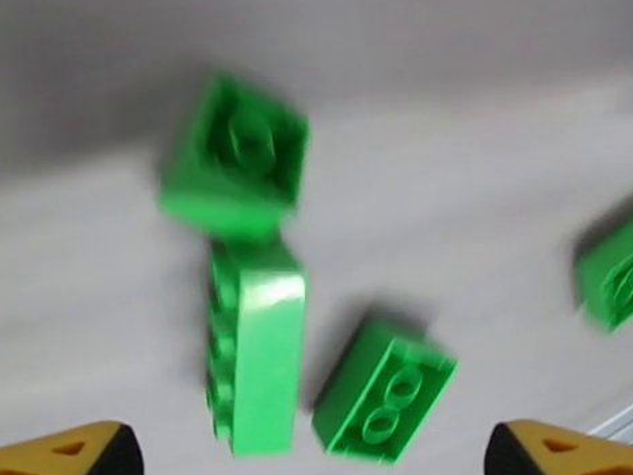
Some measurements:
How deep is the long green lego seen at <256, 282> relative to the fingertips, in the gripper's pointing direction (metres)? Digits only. 0.062
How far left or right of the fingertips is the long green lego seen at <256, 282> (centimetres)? 1.1 left
